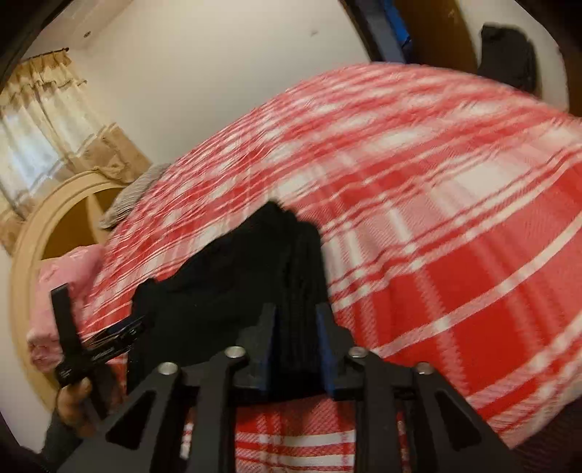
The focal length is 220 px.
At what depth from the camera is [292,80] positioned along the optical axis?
169.4 centimetres

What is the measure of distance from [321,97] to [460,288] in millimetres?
772

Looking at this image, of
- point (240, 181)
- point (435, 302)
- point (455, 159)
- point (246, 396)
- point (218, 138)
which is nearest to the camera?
point (246, 396)

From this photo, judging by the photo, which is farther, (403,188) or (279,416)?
(403,188)

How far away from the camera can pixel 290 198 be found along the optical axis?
0.935ft

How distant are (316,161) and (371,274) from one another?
24.5 centimetres

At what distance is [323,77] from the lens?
1.013 meters

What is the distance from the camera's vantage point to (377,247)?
0.481ft

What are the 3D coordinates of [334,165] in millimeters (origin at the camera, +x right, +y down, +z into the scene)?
(57, -116, 286)

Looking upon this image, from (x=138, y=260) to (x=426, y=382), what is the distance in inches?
23.37

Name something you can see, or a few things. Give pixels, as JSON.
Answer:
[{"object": "black pants", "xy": [233, 284]}]

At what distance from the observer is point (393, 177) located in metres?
0.193

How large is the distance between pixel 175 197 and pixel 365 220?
0.633m

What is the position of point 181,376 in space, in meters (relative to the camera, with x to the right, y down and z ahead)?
(-0.040, 0.045, 0.063)

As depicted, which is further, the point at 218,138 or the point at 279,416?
the point at 218,138

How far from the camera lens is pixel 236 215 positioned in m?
0.350

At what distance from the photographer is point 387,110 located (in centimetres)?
35.7

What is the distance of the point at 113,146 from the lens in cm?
120.7
